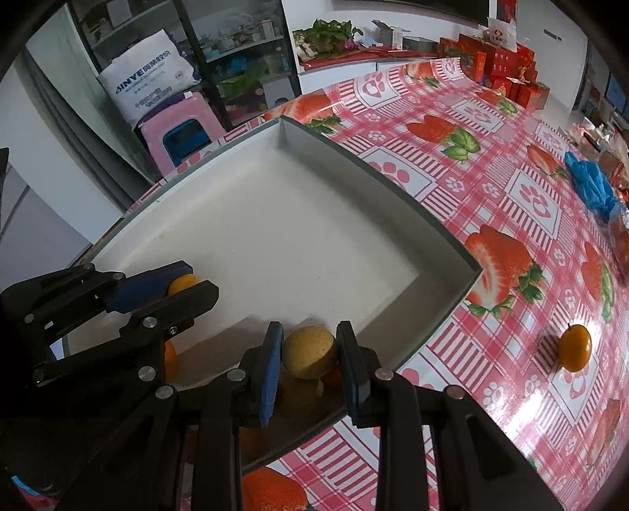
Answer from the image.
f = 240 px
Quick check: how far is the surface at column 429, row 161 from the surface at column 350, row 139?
8.3 cm
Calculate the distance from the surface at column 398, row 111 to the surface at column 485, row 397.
31.0 cm
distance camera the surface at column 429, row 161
19.7 cm
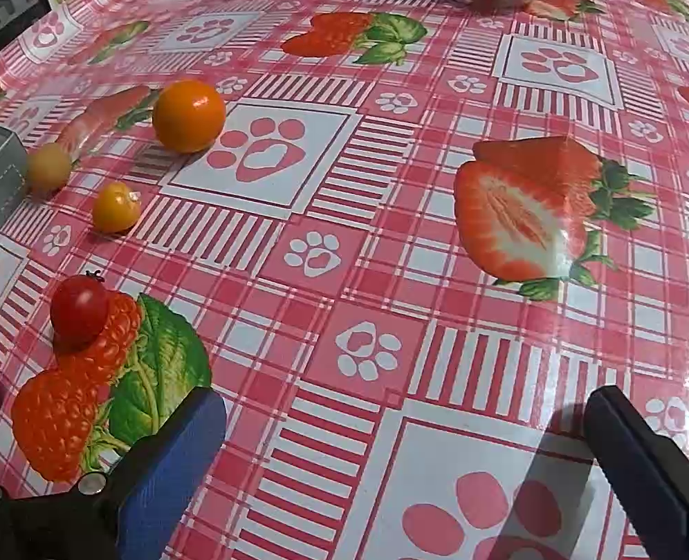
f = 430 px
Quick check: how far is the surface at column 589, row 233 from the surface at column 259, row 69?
19.8 cm
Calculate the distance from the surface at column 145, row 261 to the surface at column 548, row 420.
15.0 cm
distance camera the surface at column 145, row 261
15.4 cm
